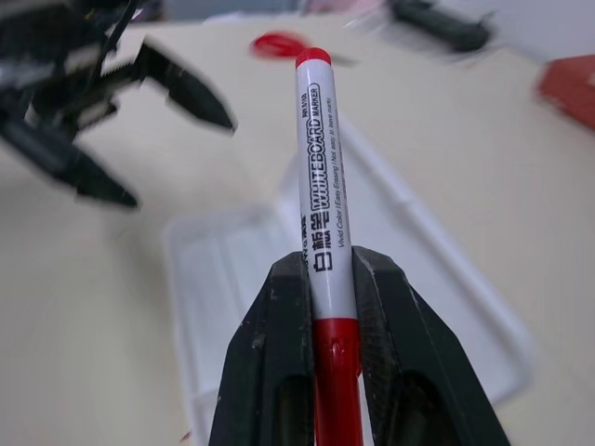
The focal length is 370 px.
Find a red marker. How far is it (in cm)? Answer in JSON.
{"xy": [323, 199], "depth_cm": 9.9}
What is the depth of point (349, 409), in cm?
7.6
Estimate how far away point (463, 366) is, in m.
0.060
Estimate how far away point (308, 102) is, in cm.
11.4
